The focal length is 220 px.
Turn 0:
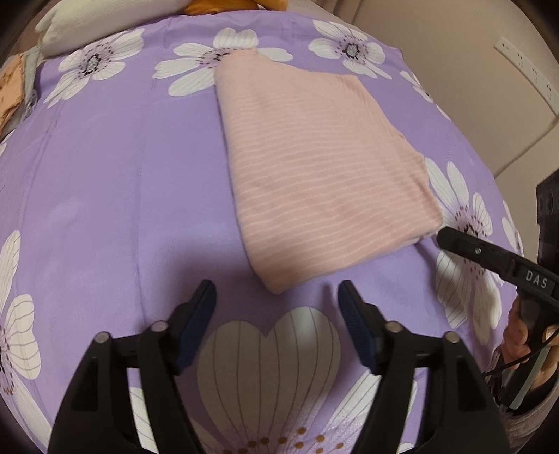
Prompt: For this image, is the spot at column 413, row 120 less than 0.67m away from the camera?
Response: yes

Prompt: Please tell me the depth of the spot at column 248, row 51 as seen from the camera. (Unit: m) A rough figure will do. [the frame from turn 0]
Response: 0.18

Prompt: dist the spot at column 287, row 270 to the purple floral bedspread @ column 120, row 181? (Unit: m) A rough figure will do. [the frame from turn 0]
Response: 0.15

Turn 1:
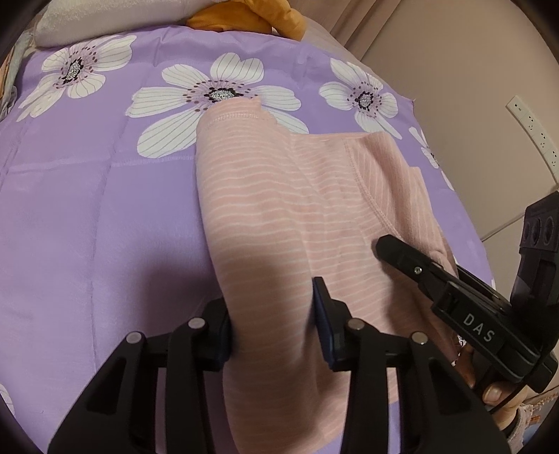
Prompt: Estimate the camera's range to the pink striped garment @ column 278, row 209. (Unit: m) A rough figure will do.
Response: 0.12

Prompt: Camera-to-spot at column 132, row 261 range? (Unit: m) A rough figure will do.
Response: 0.12

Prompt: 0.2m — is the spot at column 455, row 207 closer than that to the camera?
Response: no

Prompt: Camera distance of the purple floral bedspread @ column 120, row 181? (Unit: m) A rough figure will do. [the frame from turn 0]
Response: 0.14

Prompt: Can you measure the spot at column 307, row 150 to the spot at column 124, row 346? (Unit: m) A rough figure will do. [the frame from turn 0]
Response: 0.16

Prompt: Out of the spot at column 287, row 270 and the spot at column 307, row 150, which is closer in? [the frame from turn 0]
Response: spot at column 287, row 270

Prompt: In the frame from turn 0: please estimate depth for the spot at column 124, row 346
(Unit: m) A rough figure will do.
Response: 0.06

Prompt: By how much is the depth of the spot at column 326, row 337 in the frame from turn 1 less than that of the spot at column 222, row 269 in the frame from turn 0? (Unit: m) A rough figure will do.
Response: 0.05

